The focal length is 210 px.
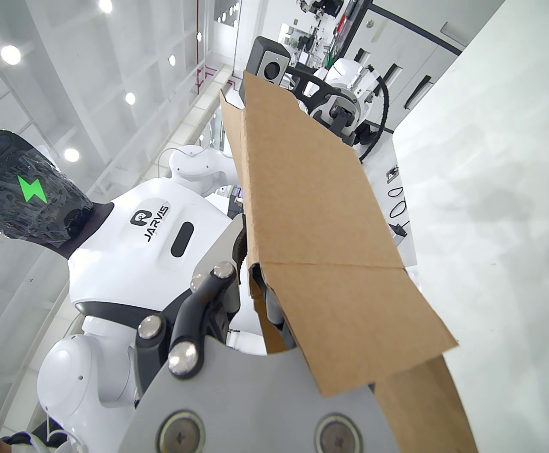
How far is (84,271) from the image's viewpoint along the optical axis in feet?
1.107

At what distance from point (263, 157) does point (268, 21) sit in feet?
21.510

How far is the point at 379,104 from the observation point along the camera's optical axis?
77.9cm

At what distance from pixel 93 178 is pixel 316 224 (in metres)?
4.864

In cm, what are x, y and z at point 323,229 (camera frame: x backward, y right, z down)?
(-9.3, 2.7, 0.4)

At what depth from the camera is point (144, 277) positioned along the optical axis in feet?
1.056

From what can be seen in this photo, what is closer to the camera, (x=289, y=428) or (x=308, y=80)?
(x=289, y=428)

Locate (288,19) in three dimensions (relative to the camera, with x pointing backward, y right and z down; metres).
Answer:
(-4.472, 0.579, -4.689)

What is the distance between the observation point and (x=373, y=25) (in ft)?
1.907

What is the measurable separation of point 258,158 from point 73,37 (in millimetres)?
4528

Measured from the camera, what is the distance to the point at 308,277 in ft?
0.254

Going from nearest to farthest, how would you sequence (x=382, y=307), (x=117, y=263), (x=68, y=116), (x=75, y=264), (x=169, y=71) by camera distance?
(x=382, y=307)
(x=117, y=263)
(x=75, y=264)
(x=68, y=116)
(x=169, y=71)

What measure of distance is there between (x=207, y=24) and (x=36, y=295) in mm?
7009

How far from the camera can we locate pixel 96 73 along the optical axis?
10.311 ft

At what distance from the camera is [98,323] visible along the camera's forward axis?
0.331 meters

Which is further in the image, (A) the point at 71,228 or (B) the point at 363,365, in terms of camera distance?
(A) the point at 71,228

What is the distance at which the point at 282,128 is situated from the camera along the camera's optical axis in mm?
119

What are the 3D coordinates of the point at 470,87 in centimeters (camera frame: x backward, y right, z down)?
(-37.5, 42.8, -27.9)

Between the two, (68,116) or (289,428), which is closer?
(289,428)

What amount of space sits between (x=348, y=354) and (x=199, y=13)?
7223 mm

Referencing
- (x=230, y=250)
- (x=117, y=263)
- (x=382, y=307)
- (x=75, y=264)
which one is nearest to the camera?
(x=382, y=307)

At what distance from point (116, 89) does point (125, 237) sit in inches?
185.92

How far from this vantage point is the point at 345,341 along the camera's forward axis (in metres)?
0.066
